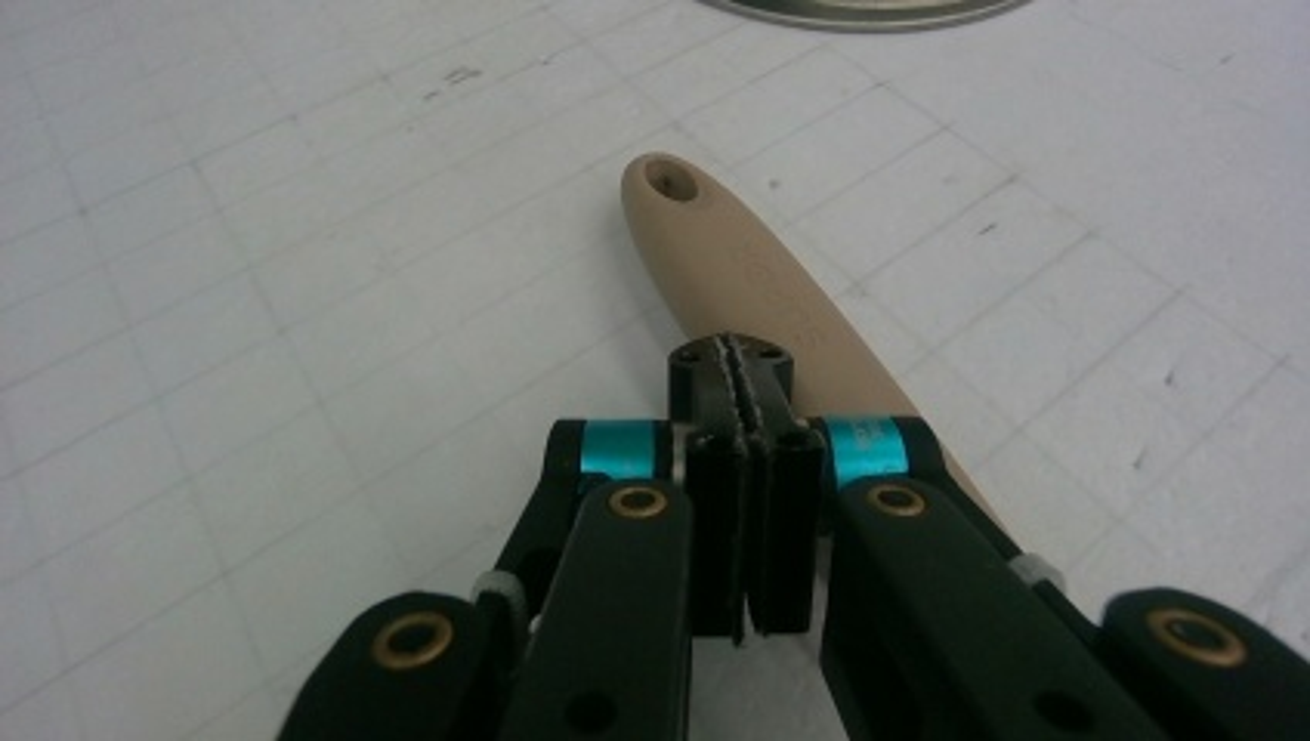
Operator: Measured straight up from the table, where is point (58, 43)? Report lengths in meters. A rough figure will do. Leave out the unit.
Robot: 0.00
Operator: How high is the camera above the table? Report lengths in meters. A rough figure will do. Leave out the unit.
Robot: 0.10
